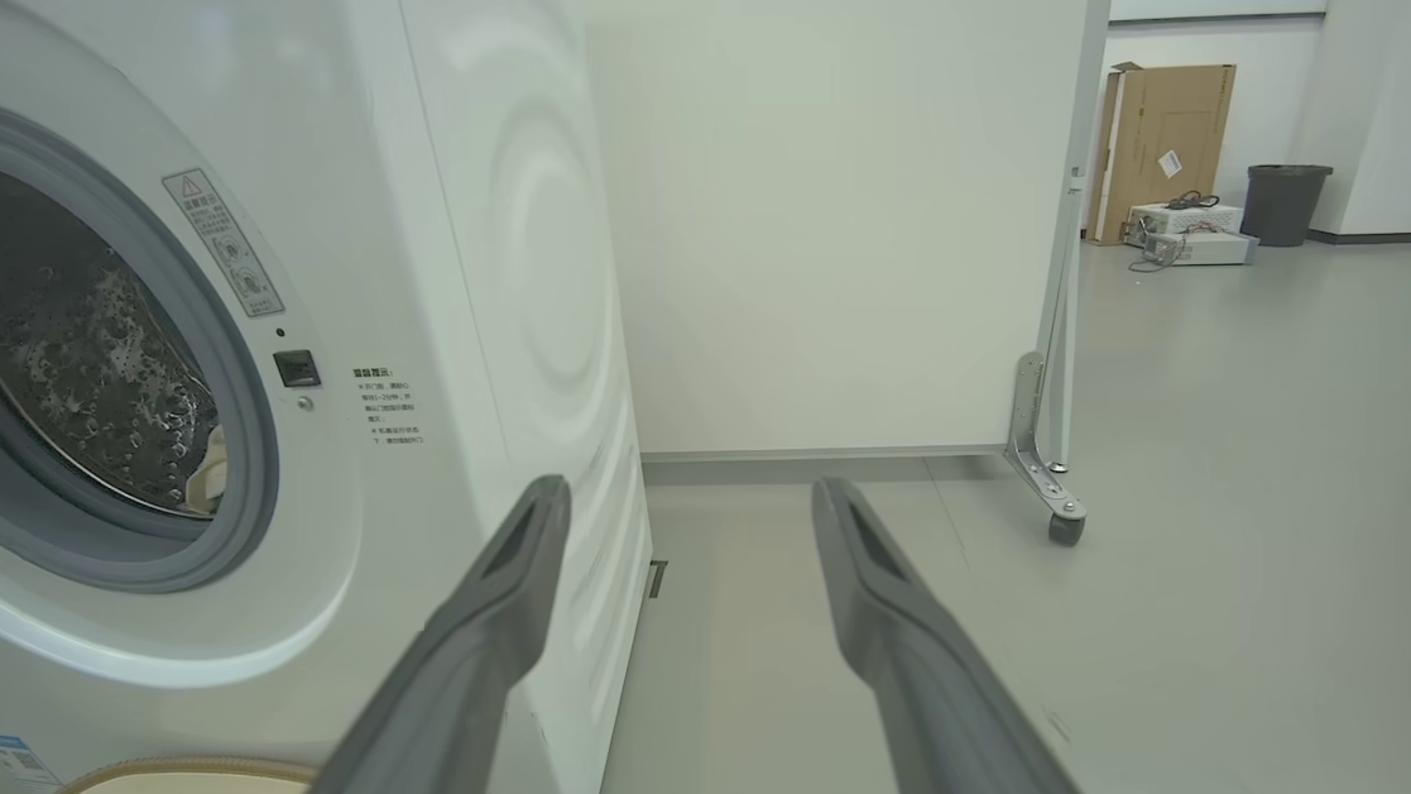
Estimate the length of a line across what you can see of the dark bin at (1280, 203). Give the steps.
Real span: about 28.7 cm
Edges: (1247, 200), (1315, 208)
Apparent span = sqrt((1315 - 1247)^2 + (208 - 200)^2) = 68 px
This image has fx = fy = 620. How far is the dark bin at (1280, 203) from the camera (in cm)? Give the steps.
Distance = focal length * real span / apparent span = 620 * 28.7 / 68 = 261.7 cm
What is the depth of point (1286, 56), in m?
2.52
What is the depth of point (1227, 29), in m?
2.52
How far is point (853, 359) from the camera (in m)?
0.97
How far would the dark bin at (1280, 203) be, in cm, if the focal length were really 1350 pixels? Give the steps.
Distance = focal length * real span / apparent span = 1350 * 28.7 / 68 = 569.8 cm
